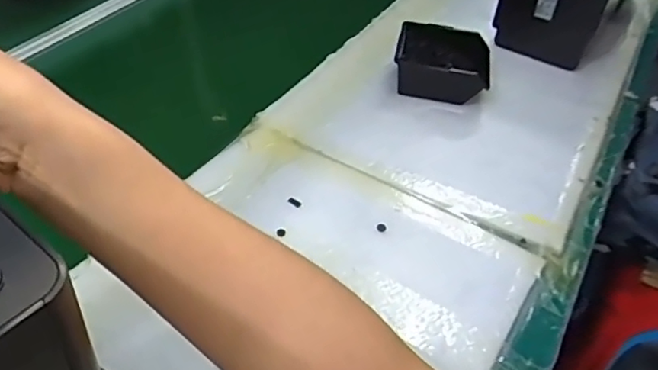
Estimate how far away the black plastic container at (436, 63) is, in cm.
85.4
